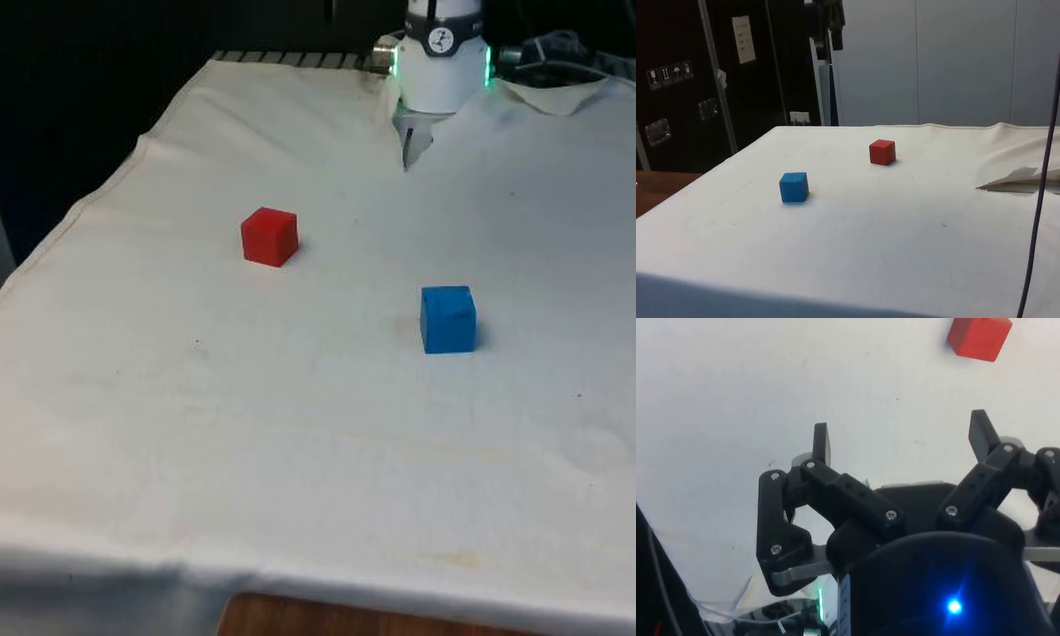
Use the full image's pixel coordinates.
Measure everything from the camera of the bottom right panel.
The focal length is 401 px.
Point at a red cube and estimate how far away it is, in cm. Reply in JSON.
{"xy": [979, 337], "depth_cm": 47.5}
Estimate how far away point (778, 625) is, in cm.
90.0
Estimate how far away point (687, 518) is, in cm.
69.6
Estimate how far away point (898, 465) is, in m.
0.654
